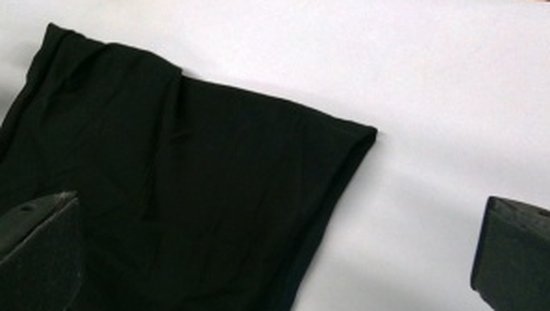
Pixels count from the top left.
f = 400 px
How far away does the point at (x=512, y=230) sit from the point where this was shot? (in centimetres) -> 8.2 centimetres
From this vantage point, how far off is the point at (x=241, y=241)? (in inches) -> 7.1 inches
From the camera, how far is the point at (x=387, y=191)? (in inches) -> 7.3 inches
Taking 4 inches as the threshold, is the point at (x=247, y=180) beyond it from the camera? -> yes
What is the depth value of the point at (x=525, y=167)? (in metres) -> 0.177 metres
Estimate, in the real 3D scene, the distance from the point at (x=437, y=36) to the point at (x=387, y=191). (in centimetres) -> 10.1 centimetres
